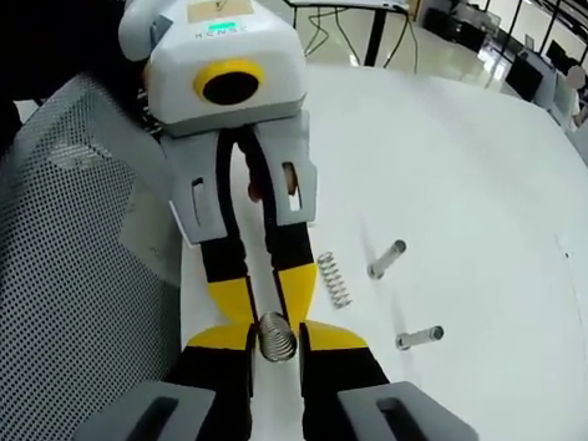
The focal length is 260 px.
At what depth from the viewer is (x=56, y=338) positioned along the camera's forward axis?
11.2cm

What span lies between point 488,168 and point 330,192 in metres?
0.302

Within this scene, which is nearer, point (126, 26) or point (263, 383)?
point (126, 26)

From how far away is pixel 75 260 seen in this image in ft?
0.479

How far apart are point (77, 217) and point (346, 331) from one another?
20.2cm

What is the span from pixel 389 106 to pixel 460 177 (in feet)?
0.565

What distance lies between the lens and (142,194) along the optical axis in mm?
237

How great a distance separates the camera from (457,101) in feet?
1.506

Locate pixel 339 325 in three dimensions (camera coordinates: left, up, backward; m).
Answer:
(-0.041, -0.093, -0.218)

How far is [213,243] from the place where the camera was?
0.134m

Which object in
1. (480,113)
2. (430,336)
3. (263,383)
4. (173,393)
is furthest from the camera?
(480,113)

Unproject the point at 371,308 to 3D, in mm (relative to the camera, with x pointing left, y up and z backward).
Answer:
(-73, -81, -228)

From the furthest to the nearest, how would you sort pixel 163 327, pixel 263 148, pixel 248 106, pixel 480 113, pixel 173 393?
pixel 480 113
pixel 163 327
pixel 263 148
pixel 248 106
pixel 173 393

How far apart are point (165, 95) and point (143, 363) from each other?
0.216m

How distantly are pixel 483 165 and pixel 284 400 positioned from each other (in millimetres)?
439

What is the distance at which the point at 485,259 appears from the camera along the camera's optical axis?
0.861ft

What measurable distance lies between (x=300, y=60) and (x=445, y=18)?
4.984m

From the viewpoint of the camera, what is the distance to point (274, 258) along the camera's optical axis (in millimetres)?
140

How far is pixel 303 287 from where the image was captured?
0.141 meters

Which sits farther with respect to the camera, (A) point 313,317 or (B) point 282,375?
(A) point 313,317

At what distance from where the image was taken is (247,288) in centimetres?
13.6

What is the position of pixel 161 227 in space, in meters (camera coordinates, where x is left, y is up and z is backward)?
(0.140, -0.008, -0.255)

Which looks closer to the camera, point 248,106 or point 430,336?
point 248,106
